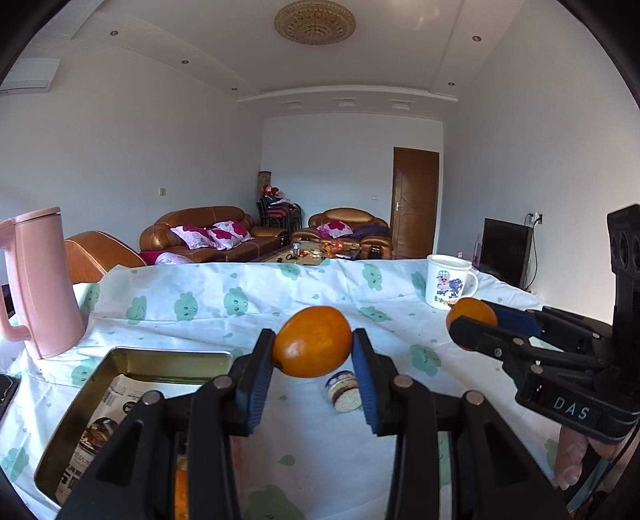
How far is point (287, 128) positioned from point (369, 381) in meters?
5.185

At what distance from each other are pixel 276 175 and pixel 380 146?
2.119 metres

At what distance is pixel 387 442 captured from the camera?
0.563ft

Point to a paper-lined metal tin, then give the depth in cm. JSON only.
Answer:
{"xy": [120, 362], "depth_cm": 19.9}

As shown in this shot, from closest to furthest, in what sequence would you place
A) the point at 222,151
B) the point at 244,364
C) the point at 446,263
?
the point at 244,364 → the point at 446,263 → the point at 222,151

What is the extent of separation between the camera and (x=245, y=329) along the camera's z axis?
0.355 m

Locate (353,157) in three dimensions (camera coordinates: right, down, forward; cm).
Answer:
(75.5, -217.8, 415.7)

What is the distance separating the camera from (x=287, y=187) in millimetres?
4606

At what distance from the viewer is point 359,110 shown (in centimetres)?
376.7

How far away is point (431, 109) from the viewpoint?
10.407ft

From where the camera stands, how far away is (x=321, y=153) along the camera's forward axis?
4.275 m

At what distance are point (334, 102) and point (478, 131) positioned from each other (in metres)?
2.521

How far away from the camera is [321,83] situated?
117.06 inches

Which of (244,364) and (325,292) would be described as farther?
(325,292)

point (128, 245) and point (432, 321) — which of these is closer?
point (432, 321)

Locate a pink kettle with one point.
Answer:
(38, 284)

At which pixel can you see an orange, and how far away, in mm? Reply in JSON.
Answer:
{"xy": [312, 340], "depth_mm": 105}

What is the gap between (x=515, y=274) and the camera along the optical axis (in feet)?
4.128

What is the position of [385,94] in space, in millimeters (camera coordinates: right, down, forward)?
(1138, -2829, 2978)

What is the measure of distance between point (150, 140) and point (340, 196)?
10.991 feet

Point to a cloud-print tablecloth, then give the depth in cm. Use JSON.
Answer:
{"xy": [248, 296], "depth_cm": 43.0}
